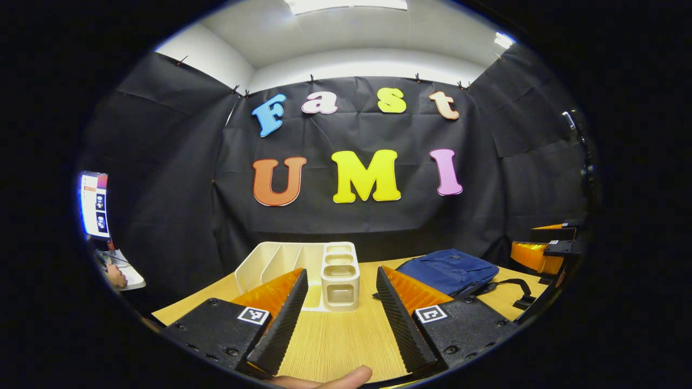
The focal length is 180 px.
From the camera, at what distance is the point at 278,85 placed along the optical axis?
0.97m

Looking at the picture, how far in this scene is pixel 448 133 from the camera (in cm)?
81.2

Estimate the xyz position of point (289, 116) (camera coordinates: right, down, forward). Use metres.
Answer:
(-0.339, -0.560, 0.905)

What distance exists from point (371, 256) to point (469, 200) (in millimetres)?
633

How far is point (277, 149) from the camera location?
86.6 centimetres

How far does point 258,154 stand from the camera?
0.85 m

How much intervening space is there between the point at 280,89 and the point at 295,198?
2.987 feet

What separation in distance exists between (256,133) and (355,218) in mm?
804

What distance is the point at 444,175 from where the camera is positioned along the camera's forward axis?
79.8cm

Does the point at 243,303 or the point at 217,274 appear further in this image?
the point at 217,274

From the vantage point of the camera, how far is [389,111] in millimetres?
869

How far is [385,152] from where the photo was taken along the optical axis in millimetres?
850

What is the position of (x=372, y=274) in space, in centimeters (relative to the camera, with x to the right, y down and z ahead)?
(11.3, 35.4, 61.8)

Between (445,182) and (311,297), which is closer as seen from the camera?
(311,297)

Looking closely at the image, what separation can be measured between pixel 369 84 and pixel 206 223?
4.575ft

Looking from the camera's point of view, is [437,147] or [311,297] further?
[437,147]

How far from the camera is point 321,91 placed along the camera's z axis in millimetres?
944
